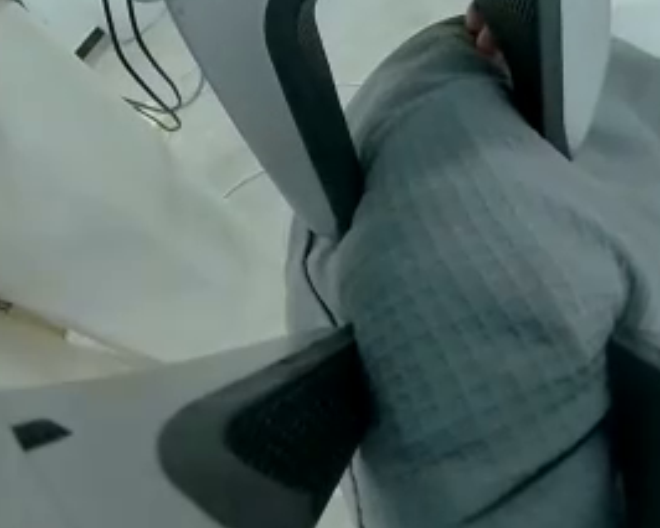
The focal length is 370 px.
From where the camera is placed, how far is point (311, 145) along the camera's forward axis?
117 millimetres

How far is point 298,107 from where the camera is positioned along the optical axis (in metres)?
0.111

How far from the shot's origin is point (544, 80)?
9.0 cm

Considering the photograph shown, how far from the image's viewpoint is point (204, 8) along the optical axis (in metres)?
0.097

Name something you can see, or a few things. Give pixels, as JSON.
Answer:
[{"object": "cloth", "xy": [475, 325]}]

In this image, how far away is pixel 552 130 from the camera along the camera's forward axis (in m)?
0.101

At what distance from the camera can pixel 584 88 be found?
0.286 feet
